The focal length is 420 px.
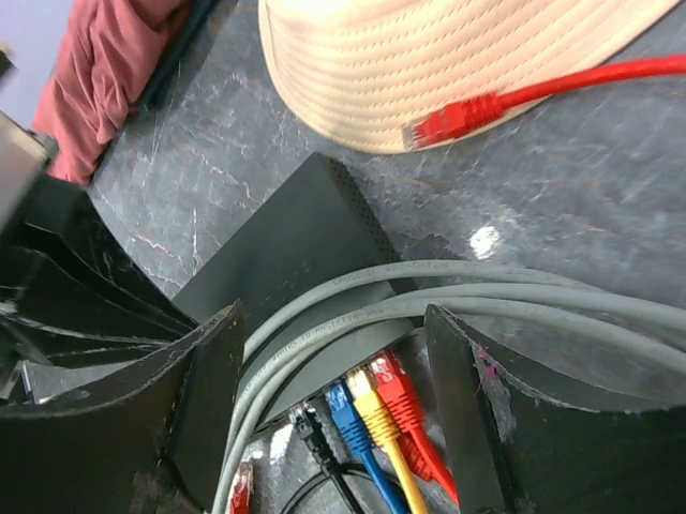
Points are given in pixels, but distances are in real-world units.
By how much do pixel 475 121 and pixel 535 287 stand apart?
7.1 centimetres

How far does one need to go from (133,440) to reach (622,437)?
69 millimetres

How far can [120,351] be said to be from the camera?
20.8 centimetres

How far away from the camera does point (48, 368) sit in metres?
0.438

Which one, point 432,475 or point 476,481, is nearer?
point 476,481

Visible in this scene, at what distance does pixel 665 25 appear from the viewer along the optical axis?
0.482 feet

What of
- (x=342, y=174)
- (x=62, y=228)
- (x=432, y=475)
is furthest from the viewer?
(x=342, y=174)

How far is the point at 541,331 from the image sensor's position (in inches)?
6.46

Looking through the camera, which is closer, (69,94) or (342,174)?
(342,174)

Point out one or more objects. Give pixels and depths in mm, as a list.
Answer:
- peach hat [451, 54]: 169 mm
- switch [289, 246]: 212 mm
- loose red plug [451, 120]: 174 mm
- dark red cloth [97, 75]: 319 mm

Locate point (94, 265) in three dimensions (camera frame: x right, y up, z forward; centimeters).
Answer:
(-9.8, -0.3, 16.5)

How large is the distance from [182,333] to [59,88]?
27.6 cm

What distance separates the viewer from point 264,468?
24.7 cm

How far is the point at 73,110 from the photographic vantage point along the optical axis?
0.358 meters

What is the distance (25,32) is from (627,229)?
61.7cm

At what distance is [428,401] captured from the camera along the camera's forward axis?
7.47 inches

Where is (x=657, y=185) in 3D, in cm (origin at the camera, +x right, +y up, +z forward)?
(11.1, 2.5, 14.5)

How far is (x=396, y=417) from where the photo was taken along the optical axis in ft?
0.594
